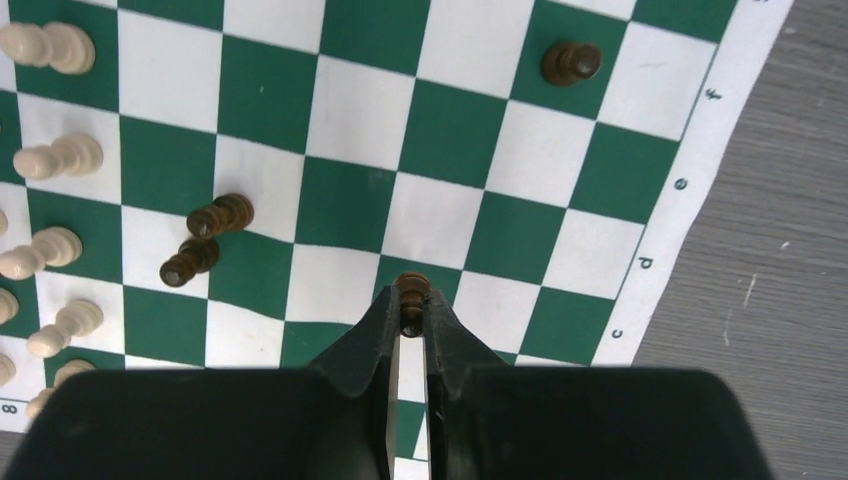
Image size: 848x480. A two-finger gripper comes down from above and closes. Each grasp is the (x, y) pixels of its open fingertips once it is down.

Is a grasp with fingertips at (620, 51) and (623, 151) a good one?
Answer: No

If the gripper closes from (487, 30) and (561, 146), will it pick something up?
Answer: No

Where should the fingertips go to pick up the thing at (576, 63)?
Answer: [[560, 8], [564, 115]]

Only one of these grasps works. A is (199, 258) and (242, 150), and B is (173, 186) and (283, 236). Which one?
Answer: B

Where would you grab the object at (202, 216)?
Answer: [[222, 247], [239, 174]]

